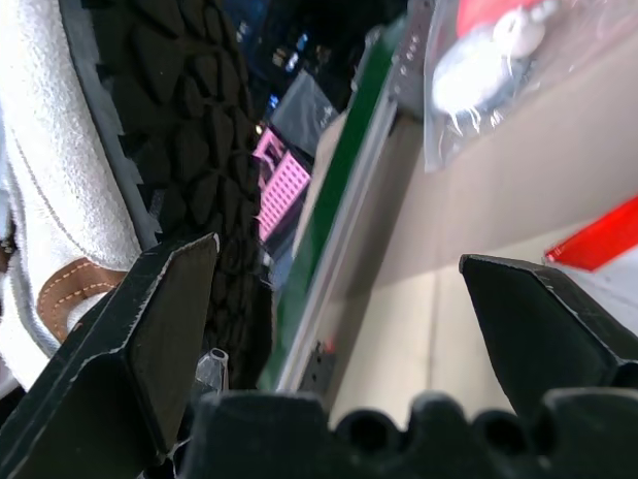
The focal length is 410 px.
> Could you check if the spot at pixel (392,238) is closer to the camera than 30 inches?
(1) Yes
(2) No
1
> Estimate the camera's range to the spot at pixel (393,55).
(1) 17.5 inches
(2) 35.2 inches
1
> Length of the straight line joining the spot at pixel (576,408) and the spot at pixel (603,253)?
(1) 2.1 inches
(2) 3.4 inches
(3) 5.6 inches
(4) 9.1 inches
3
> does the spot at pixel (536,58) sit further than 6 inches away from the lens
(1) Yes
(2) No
1
